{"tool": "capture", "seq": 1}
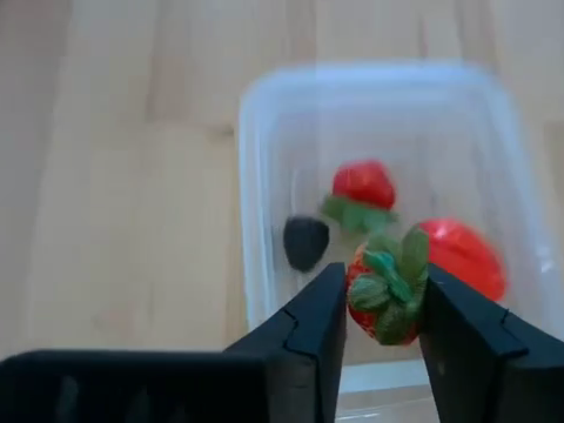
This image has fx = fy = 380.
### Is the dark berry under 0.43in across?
nope

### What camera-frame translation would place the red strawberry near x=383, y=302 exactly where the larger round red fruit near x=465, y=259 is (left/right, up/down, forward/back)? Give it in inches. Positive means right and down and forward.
1.7, -0.1, 2.7

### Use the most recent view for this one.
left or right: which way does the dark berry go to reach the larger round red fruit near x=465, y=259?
right

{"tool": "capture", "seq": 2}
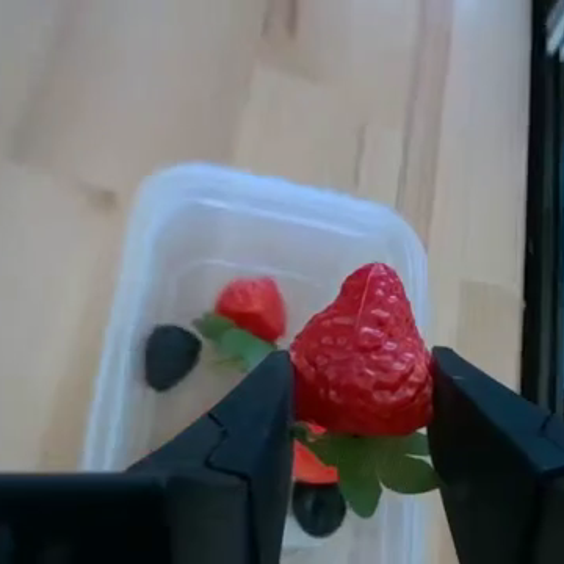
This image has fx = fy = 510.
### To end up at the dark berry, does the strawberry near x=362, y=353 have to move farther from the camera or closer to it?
farther

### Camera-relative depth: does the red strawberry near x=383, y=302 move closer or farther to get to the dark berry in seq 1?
farther

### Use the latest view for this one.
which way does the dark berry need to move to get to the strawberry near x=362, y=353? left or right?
right

